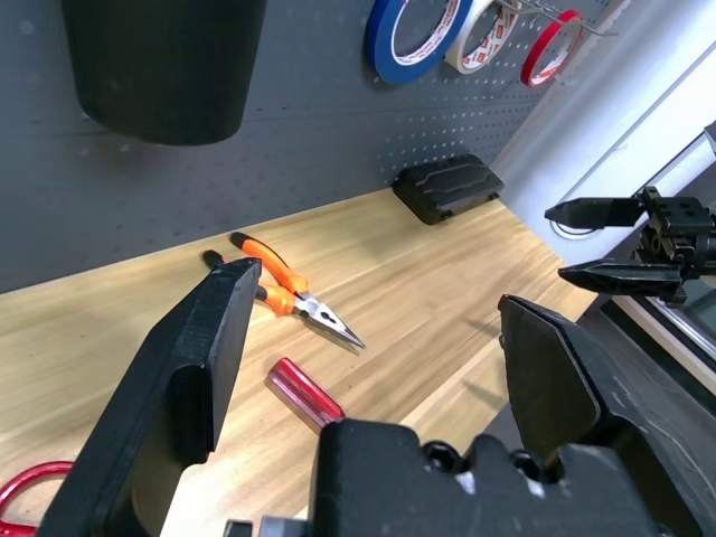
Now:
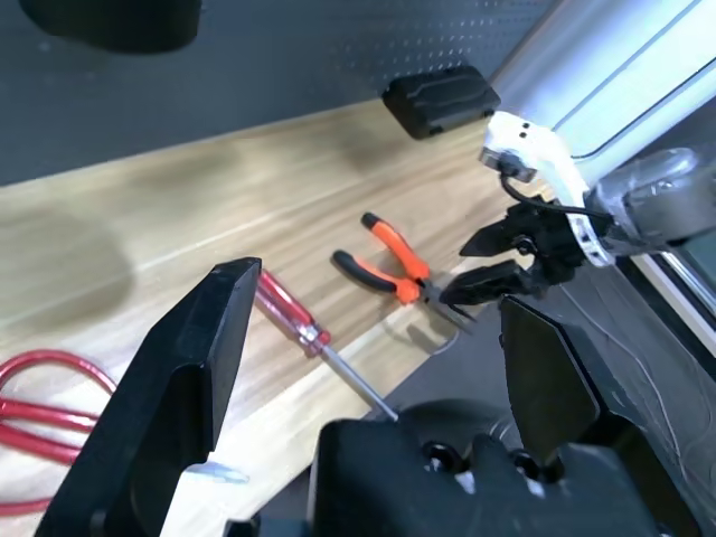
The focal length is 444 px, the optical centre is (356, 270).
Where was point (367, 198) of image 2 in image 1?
[385, 283]
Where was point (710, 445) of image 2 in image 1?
out of view
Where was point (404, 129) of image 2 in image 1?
[415, 215]
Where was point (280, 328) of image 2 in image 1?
[308, 423]
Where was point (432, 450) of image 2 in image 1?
on the gripper
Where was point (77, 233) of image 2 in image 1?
[97, 331]
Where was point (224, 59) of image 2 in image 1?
[247, 156]
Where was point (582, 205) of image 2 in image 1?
moved
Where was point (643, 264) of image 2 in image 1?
[660, 337]
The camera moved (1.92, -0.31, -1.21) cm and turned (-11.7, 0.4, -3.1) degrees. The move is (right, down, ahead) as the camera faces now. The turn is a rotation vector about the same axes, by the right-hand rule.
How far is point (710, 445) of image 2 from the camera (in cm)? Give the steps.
In image 1: out of view, so can't triangulate
Estimated depth: about 153.0 cm
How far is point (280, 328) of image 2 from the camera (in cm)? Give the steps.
In image 1: (308, 423)
Lens distortion: small
Without the rotation = (308, 423) rotated by (11.7, -0.4, 3.1) degrees = (302, 324)
Disparity in x = 302 - 280 = 22 px
Pixels from centre = 302 - 356 = -54 px
Depth = (focal length * move right - pixels from centre * move ahead) / disparity = (444 * 1.92 - (-54) * (-1.21)) / 22 = (852.48 - 65.34) / 22 = 787.14 / 22 = 35.8 cm
